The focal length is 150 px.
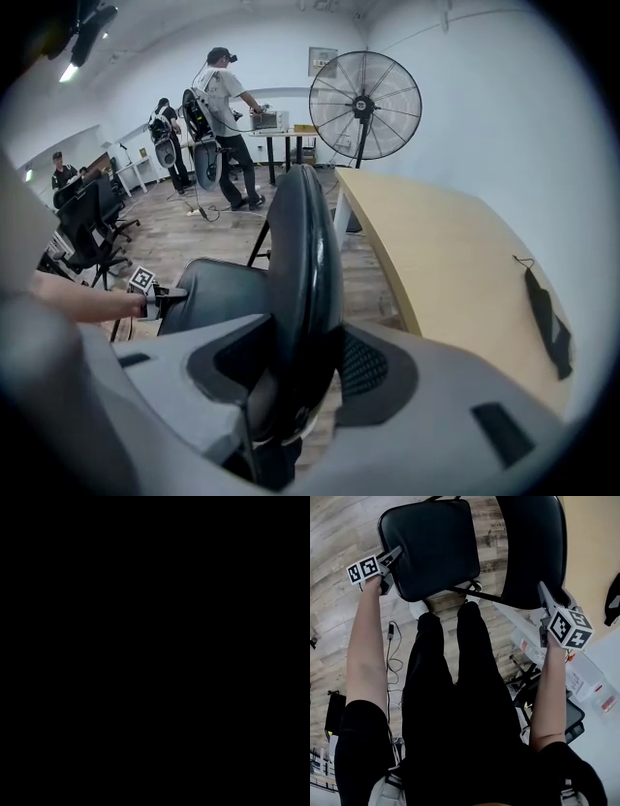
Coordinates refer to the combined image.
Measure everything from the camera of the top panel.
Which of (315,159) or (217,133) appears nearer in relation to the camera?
(217,133)

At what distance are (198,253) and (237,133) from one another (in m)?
1.206

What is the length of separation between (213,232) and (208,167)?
25.65 inches

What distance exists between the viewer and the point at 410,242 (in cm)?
24.4

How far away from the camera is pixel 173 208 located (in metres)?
1.759

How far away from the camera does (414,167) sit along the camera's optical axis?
117.4cm

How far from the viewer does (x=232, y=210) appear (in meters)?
1.670

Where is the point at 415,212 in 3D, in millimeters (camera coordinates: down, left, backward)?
(-93, -300, -320)

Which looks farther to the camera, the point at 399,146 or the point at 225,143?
the point at 225,143

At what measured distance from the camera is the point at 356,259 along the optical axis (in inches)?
47.38

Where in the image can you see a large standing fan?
(365, 98)

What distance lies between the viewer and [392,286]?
0.688 ft

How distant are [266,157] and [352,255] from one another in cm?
275.7

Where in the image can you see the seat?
(218, 289)

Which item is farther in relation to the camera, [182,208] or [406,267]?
[182,208]

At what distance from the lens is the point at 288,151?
85.26 inches

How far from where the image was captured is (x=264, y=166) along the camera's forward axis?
2.815 metres

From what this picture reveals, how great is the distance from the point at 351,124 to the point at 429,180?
0.879 meters

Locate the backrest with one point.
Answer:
(308, 282)

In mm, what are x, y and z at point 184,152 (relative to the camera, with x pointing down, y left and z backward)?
(-2077, 2544, -2318)
